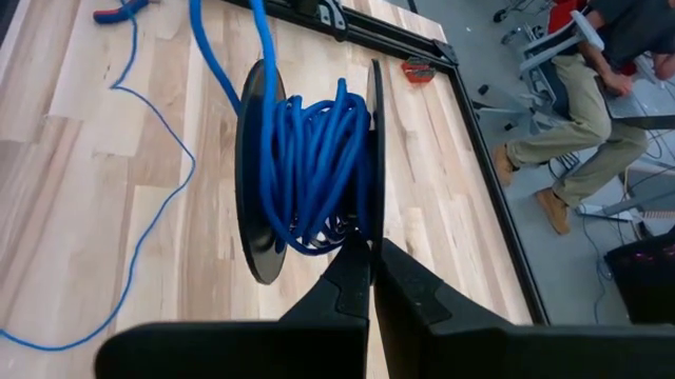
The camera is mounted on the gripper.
[request] How much distance separates the camera from the spot at pixel x=218, y=301 in metres? Number only.
[reply] 0.353
[request] Let me know the depth of the spot at pixel x=177, y=82. Measure in metres. Number only.
[reply] 0.444
[request] How long would a straight line from the spot at pixel x=575, y=141 to the spot at pixel x=203, y=300 be in metres? Number only.
[reply] 1.971
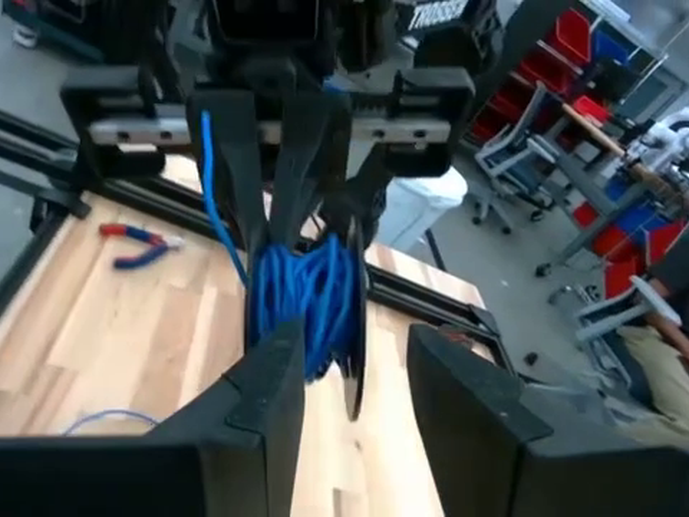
[request] How much distance separates the camera from the spot at pixel x=564, y=233 in metres? Number only.
[reply] 4.605
[request] Let me know the depth of the spot at pixel x=204, y=160. Measure in metres. Number only.
[reply] 0.176
[request] How long would a straight line from the spot at pixel x=564, y=233 to the spot at pixel x=603, y=223 be in metres? Number only.
[reply] 1.323
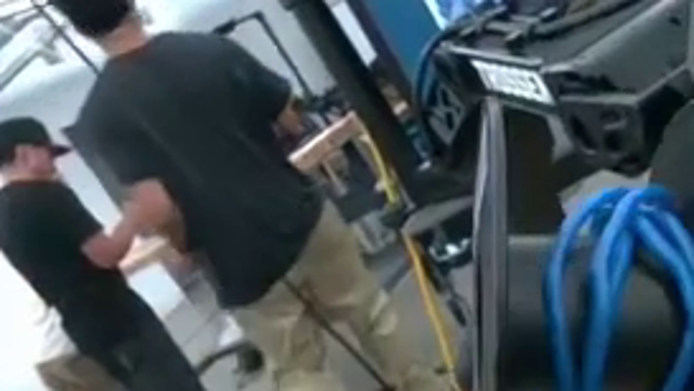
[request] How much distance separates the camera from the spot at pixel x=80, y=333 in metres? Number only.
[reply] 2.886
[request] Let me know the depth of the spot at pixel x=364, y=92. Measure in metres. Number only.
[reply] 1.161
[request] How long would a straight line from the spot at pixel x=143, y=377 to the spot at pixel x=80, y=333 be in metres? Number only.
[reply] 0.261
